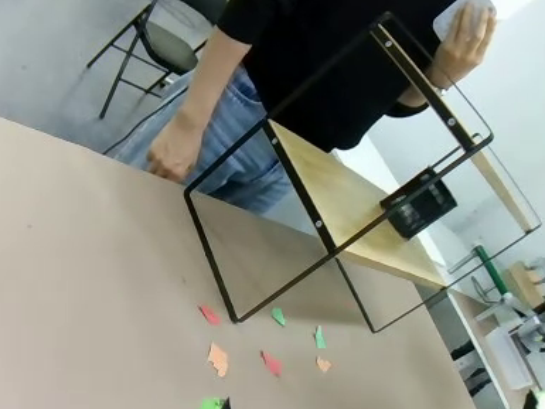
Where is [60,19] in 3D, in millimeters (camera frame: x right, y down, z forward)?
(-1021, -937, 2270)

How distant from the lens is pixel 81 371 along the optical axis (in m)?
0.388

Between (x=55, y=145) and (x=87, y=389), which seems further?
(x=55, y=145)

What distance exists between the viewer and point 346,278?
971 mm

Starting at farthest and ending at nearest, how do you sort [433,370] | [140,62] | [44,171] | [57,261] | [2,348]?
[140,62] → [433,370] → [44,171] → [57,261] → [2,348]

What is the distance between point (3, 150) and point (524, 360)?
2.362 metres

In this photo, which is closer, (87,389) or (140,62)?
(87,389)

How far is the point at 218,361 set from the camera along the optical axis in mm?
533

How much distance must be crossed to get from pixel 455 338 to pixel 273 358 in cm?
148.2

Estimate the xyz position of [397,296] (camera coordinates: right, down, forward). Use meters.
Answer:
(0.291, 0.209, 1.156)

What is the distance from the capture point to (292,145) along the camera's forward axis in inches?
25.49

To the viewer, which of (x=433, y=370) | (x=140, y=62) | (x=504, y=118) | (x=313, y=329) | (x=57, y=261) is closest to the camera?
(x=57, y=261)

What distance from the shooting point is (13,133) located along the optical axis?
1.658 feet

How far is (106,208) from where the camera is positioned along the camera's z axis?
1.813 feet

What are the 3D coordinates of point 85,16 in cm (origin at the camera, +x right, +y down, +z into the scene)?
(-97.0, -102.3, 248.6)

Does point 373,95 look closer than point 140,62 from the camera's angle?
Yes

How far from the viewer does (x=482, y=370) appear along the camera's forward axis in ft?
6.113

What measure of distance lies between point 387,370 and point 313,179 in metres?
0.431

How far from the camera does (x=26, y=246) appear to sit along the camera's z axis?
42.7 centimetres

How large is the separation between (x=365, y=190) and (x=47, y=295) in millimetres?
505

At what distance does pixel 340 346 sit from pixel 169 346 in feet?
1.208

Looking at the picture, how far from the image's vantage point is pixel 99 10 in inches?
104.69

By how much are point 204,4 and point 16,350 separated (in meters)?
1.784
